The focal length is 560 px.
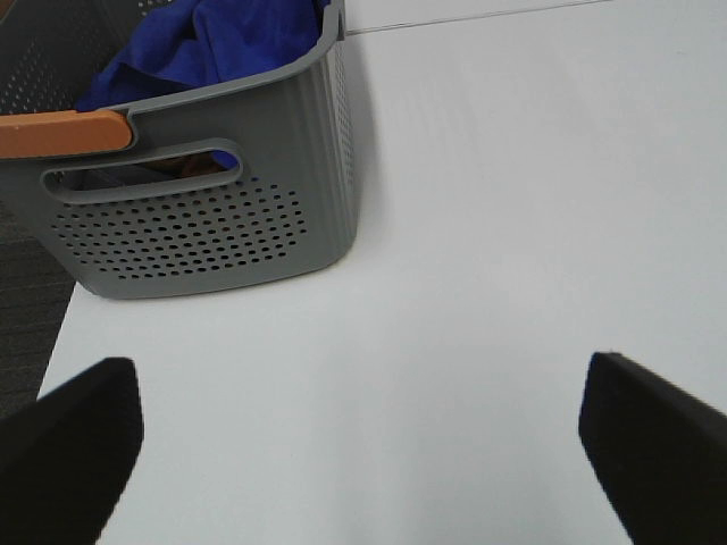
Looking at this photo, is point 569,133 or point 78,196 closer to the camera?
point 78,196

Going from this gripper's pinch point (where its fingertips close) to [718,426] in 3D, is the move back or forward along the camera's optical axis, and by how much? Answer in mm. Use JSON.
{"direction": "back", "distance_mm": 33}

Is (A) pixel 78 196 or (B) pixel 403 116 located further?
(B) pixel 403 116

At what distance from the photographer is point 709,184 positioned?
0.48 meters

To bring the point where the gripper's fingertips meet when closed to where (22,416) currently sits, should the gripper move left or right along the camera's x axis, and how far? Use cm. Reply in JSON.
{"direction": "left", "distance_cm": 5.4}

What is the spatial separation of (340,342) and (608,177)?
27.9 cm

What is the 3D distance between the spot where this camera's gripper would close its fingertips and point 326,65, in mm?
248

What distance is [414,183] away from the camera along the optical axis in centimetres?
51.7

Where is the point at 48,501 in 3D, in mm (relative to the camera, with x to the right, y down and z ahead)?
(-48, 39, 87)

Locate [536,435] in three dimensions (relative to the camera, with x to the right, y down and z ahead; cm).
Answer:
(11.2, 12.0, 36.0)

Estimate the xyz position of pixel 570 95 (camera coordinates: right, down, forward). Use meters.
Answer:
(0.212, -0.154, 0.573)

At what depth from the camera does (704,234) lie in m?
0.45

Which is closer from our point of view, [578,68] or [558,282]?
[558,282]

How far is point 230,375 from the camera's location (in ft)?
1.35

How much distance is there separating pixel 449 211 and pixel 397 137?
11.4cm

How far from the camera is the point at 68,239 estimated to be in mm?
390

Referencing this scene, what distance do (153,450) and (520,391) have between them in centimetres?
25.0

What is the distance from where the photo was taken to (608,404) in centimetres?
11.1

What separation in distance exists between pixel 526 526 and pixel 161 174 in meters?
0.36

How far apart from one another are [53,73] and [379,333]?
1.232 feet

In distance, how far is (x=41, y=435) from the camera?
0.09m

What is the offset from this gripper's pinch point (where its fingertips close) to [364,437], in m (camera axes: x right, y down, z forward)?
(0.002, 0.094, 0.250)

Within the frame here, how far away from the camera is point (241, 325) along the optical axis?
1.433 ft

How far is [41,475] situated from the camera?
0.09 meters

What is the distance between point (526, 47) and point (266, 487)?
1.743ft
